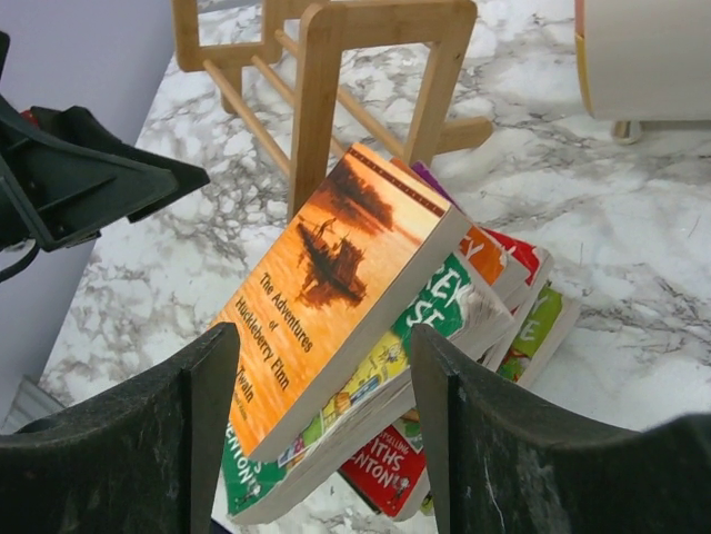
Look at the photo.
Depth-wise, which is further back, the surface at 383,334 or the surface at 194,350?
Answer:
The surface at 383,334
Find the distance between the surface at 462,193 and the camera.
Answer:
49.4 centimetres
From the camera's point of view, is the surface at 100,58 or the surface at 558,434 farther away?
Answer:
The surface at 100,58
What's the depth of the surface at 594,216 in this frame?
Answer:
42.4 centimetres
Would you say the surface at 404,95 lies more than 30 centimetres from where the camera is?
Answer:
Yep
how far between the surface at 462,193 and the surface at 383,334
Answer:
27.5 centimetres
